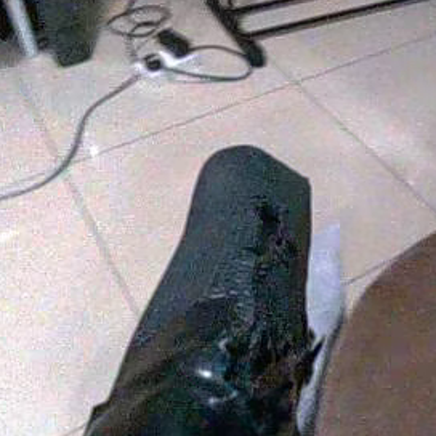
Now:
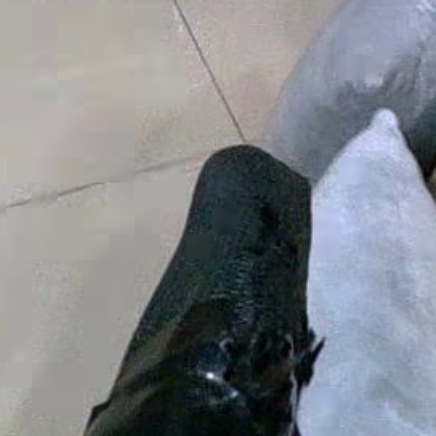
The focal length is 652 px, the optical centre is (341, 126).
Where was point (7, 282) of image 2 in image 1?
out of view
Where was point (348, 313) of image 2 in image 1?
out of view
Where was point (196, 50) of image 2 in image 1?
[117, 282]
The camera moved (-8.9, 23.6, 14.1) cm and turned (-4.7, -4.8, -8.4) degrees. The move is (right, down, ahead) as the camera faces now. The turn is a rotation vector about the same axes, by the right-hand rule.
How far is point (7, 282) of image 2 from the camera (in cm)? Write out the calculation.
Same point in image 1: out of view, so can't triangulate
Depth by eye ≈ 70.8 cm
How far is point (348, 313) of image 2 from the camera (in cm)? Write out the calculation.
Same point in image 1: out of view, so can't triangulate
Depth by eye ≈ 27.5 cm
